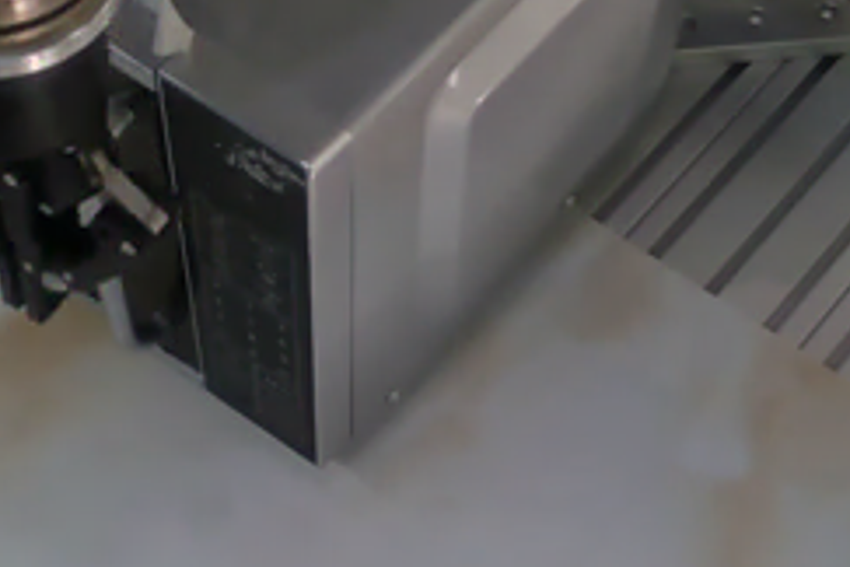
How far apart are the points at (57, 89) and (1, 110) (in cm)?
1.8
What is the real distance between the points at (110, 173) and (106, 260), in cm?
3.5
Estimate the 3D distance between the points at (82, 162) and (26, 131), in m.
0.03
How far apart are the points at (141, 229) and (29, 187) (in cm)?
4.1
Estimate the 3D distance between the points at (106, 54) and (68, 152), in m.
0.03
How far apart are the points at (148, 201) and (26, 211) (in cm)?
4.4
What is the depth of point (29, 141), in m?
0.52
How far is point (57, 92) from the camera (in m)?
0.51
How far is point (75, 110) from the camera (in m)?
0.52
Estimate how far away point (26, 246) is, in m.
0.59
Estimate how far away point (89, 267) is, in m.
0.58
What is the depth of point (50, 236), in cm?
58.8
